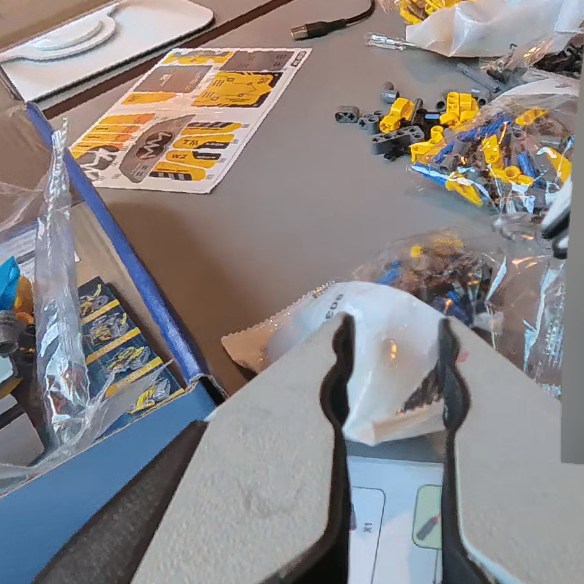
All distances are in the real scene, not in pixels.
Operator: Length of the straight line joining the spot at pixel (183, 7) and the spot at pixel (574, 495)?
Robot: about 59.0 centimetres
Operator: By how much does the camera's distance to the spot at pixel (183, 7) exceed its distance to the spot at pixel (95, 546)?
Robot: about 49.0 centimetres
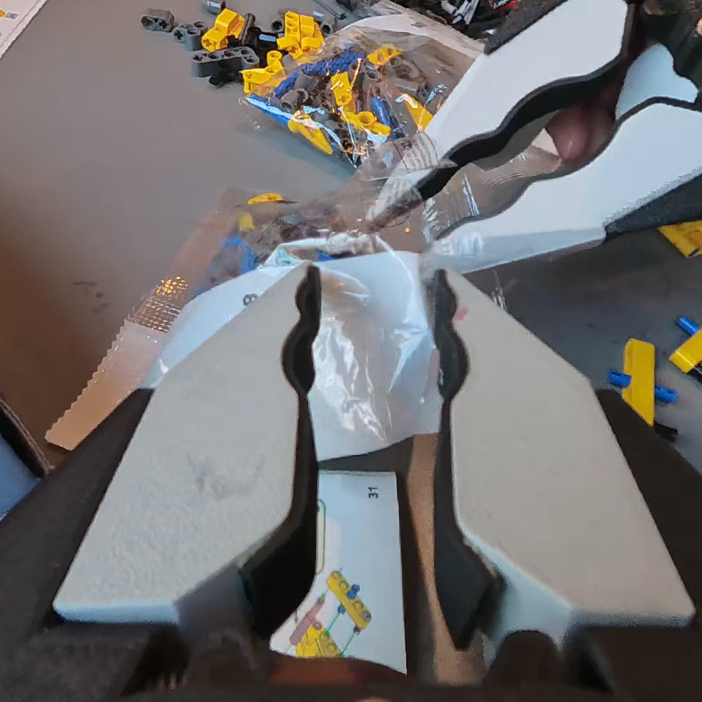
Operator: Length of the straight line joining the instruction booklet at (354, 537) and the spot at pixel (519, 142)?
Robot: about 15.0 centimetres
